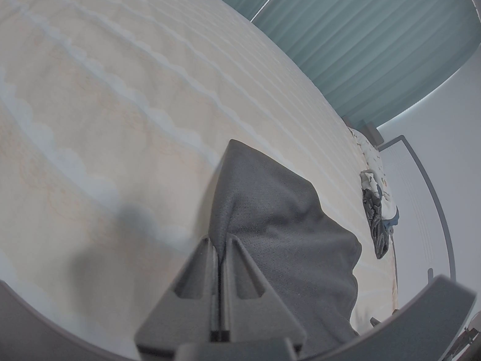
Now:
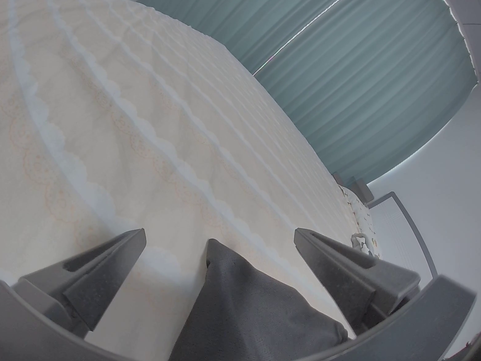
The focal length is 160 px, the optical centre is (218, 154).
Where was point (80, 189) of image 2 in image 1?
[122, 92]
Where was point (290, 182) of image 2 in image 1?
[292, 108]
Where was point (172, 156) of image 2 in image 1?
[184, 75]
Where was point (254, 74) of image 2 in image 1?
[251, 20]
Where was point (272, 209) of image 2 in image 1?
[274, 122]
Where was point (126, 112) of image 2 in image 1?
[143, 48]
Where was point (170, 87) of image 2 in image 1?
[172, 31]
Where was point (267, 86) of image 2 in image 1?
[267, 31]
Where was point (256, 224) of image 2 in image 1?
[260, 128]
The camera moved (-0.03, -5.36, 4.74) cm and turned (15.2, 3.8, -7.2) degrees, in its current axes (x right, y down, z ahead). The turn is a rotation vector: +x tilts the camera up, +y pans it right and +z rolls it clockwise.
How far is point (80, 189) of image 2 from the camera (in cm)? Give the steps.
Match in image 1: (122, 92)
Lens distortion: too large to triangulate
Depth by eye ≈ 7.9 cm
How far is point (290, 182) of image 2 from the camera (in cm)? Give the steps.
Match in image 1: (292, 108)
Lens distortion: too large to triangulate
Depth by eye ≈ 33.5 cm
